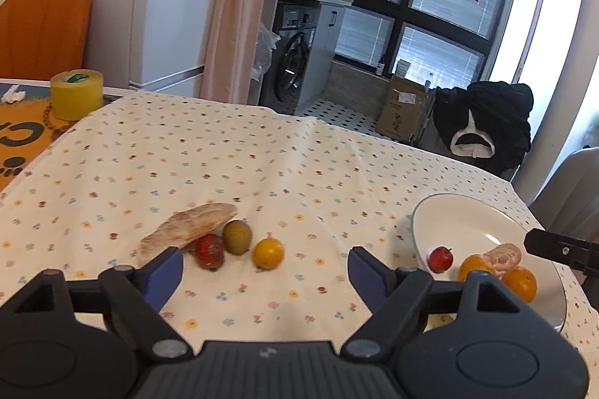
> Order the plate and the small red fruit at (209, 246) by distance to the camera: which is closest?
The small red fruit.
